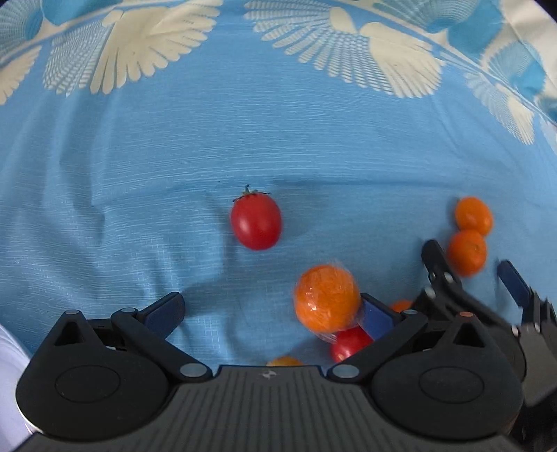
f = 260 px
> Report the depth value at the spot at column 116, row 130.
6.5 inches.
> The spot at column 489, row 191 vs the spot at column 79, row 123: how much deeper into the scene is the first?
1.5 inches.
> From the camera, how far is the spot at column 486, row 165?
8.1 inches.
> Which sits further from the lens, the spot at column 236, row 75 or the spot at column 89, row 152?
The spot at column 236, row 75.
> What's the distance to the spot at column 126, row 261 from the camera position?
5.7 inches.
